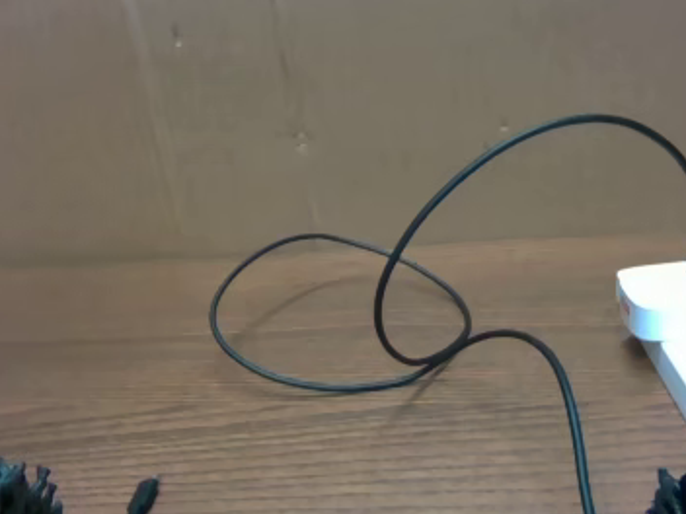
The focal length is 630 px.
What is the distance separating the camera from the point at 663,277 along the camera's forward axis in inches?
16.33

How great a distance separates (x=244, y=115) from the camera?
61.0 cm

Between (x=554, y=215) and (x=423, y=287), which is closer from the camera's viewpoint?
(x=423, y=287)

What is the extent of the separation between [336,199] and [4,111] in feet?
1.17

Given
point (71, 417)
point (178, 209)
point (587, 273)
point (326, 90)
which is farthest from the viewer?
point (178, 209)

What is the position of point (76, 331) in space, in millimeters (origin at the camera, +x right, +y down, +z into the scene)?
(-235, 67, 567)

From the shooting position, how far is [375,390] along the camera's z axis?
1.379 feet

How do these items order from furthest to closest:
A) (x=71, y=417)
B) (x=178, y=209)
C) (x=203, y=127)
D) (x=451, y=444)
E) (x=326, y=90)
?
(x=178, y=209), (x=203, y=127), (x=326, y=90), (x=71, y=417), (x=451, y=444)

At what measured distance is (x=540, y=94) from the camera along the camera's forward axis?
54.4 centimetres

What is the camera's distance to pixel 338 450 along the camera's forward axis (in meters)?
0.37

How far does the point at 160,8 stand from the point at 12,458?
1.309 feet

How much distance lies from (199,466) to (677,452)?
10.59 inches

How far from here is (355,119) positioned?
23.13 inches

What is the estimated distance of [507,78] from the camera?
1.784 feet

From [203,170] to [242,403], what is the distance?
0.961 feet

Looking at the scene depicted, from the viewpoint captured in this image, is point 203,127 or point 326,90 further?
point 203,127

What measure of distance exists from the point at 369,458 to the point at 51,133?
500 millimetres

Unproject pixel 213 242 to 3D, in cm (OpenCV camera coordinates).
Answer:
(-13.6, -1.5, 67.6)

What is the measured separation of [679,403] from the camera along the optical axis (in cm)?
35.6

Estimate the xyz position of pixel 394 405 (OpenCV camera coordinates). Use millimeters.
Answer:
(33, 95, 401)

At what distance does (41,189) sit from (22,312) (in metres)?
0.15

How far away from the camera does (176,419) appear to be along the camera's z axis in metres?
0.42

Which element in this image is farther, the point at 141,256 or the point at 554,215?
the point at 141,256
